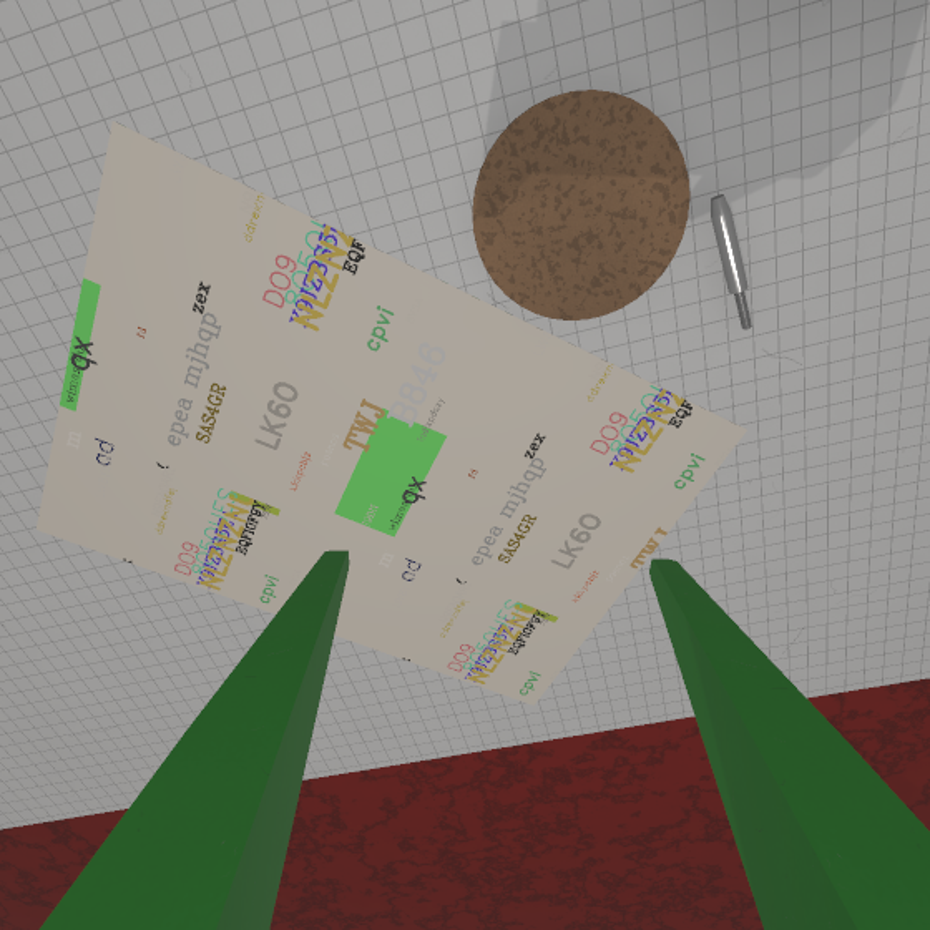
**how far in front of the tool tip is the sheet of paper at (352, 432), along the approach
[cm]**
16.3

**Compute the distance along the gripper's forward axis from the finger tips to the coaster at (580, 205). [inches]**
6.2

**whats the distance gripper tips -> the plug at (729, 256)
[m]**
0.186

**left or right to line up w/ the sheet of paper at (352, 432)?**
left

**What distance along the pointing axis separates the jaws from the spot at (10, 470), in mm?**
166

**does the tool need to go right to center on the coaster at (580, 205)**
Yes.

